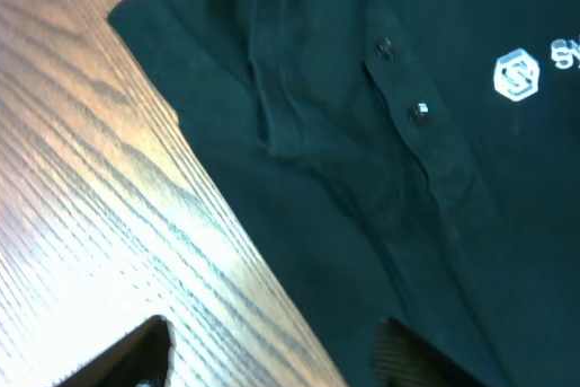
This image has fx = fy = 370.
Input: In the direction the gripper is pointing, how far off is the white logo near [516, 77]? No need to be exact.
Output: 13 centimetres
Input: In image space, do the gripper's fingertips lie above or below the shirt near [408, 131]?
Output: below
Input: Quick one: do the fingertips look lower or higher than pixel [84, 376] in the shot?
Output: higher
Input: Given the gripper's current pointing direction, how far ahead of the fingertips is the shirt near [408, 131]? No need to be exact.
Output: 12 centimetres
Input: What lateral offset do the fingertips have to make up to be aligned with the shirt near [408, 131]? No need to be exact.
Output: 7 centimetres right
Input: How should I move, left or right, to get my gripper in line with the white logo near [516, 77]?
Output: right
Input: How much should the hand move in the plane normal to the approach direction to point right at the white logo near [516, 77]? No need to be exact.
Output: 13 centimetres right, 5 centimetres up
